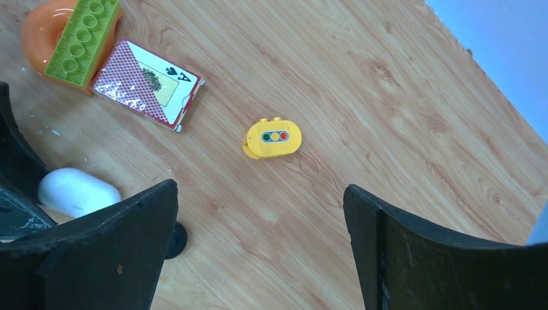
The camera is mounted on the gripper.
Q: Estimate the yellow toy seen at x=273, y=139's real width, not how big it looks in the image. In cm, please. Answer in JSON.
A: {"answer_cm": 3.9}
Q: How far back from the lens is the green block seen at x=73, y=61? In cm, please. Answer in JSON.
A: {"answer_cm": 25.9}
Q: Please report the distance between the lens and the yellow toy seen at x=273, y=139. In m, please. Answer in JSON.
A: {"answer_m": 0.305}
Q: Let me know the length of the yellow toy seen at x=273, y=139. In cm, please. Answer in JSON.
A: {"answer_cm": 6.5}
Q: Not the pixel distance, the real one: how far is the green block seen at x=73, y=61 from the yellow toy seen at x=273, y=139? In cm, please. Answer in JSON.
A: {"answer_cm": 20.7}
